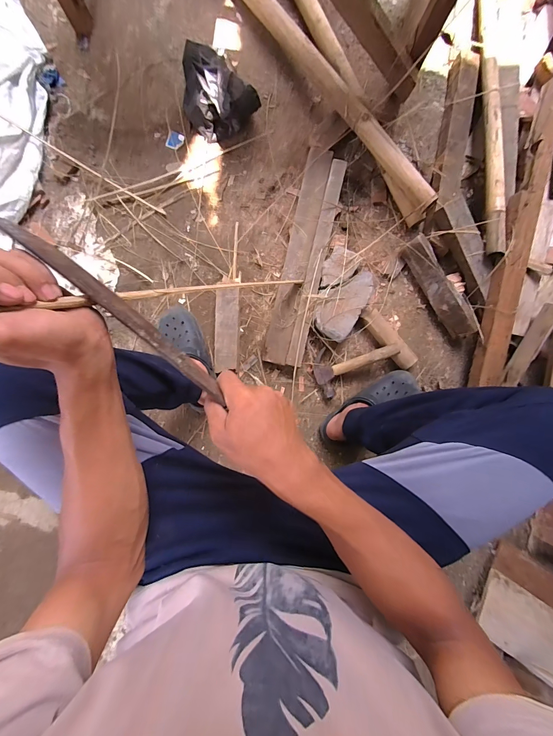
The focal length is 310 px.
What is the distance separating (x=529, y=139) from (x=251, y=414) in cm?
97.5

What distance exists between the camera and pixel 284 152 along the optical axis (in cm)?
83.3

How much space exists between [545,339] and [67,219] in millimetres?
1265

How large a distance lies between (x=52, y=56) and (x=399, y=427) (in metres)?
1.233

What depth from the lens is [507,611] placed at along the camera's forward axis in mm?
758

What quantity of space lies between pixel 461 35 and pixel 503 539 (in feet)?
4.428

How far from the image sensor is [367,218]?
0.841 m

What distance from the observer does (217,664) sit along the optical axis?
232mm

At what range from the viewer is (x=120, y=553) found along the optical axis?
0.321 meters

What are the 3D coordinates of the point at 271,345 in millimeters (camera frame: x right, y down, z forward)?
(-13, -57, 797)

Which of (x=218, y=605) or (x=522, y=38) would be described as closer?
(x=218, y=605)

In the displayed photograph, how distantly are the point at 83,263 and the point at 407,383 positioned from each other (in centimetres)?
89.1

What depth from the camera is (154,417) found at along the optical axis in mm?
836

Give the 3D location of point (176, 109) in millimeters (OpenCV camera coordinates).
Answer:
(-264, -682, 819)

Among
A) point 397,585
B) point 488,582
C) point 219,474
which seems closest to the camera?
point 397,585

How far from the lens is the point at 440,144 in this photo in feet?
2.639

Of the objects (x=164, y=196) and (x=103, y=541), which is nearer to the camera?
(x=103, y=541)

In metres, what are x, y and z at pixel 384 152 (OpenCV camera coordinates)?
(0.260, -0.521, 0.750)

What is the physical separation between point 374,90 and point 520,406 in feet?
2.969

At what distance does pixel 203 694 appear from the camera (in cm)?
21.2

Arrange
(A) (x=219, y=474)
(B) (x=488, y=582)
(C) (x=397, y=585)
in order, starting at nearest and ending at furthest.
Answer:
(C) (x=397, y=585)
(A) (x=219, y=474)
(B) (x=488, y=582)

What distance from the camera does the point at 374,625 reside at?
360 millimetres

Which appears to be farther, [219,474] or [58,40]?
[58,40]
